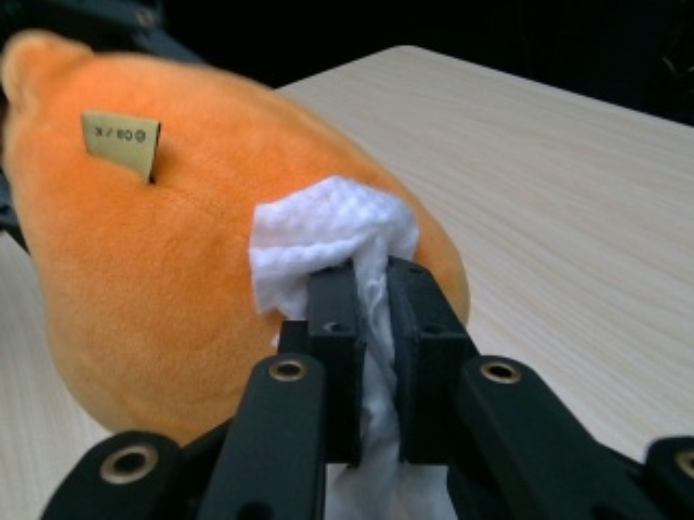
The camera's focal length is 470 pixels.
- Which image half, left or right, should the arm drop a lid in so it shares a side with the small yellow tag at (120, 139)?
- Left.
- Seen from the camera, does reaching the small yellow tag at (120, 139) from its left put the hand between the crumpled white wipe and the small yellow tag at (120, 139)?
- No.
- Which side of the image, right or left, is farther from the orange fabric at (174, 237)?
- Right.
